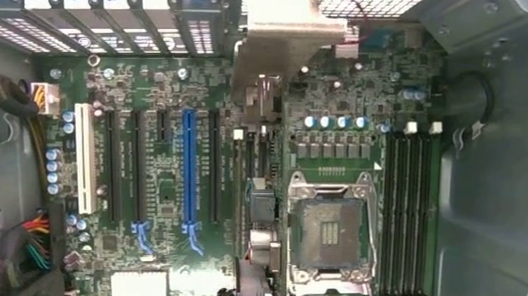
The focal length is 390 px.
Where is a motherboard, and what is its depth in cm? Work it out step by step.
Position in the image: (159, 165)
Endpoints: (65, 206), (436, 190)
Size in pixels = √((436 - 65)² + (206 - 190)²) = 371 px
True size ≈ 30.5 cm
Distance from the camera = focal length × true size / size in pixels = 390 × 30.5 / 371 = 32.1 cm
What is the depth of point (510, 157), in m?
0.24
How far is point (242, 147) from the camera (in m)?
0.31
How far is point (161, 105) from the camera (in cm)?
31.3
